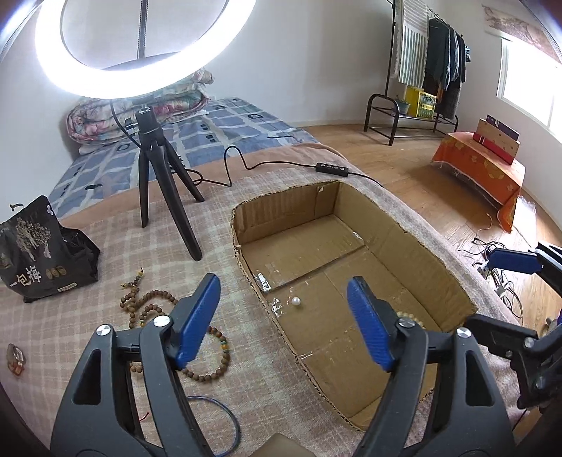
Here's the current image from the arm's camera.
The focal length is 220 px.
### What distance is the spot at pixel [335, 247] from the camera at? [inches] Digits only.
10.8

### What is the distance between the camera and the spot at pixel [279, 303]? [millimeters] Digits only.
219

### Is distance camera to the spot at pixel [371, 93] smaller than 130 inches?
Yes

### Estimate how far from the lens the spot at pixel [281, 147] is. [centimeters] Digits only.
53.3

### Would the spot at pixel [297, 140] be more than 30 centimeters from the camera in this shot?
Yes

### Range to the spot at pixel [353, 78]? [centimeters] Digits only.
156.6

